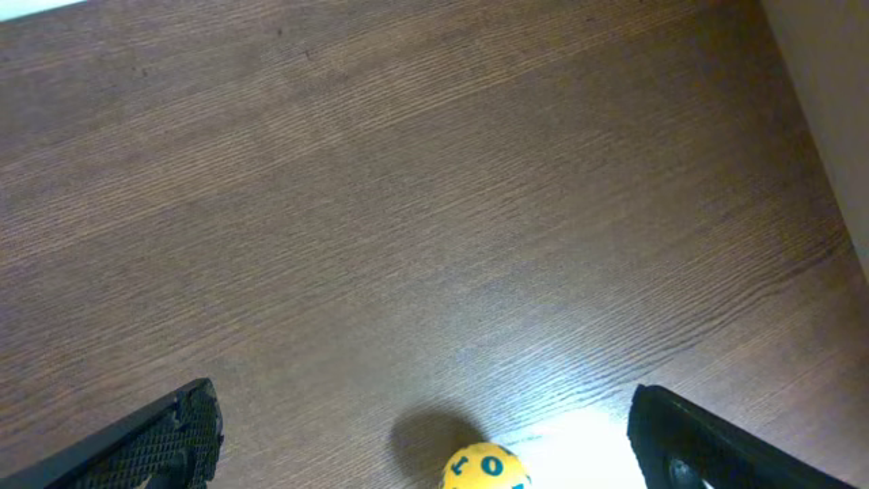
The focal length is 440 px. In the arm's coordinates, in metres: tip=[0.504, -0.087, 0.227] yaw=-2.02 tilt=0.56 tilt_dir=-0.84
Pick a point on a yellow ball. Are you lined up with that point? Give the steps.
Yellow ball: pixel (484, 467)
Where the gripper would land: (358, 316)
Error right in the picture ≈ 0.084 m
Error up in the picture ≈ -0.101 m
Picture right, in the arm's axes = (cos(yaw), sin(yaw)) = (cos(-2.02), sin(-2.02)) = (-0.434, -0.901)
Picture up, in the arm's axes = (-sin(yaw), cos(yaw)) = (0.901, -0.434)
Move = error right × picture right + error up × picture up = 0.084 × (-0.434, -0.901) + (-0.101) × (0.901, -0.434) = (-0.127, -0.032) m
New position = tip + move = (0.504, -0.087) + (-0.127, -0.032) = (0.377, -0.119) m
Length of the move = √((-0.127)² + (-0.032)²) = 0.131 m
Lined up (within 0.02 m)? 0.131 ≥ 0.02, so no
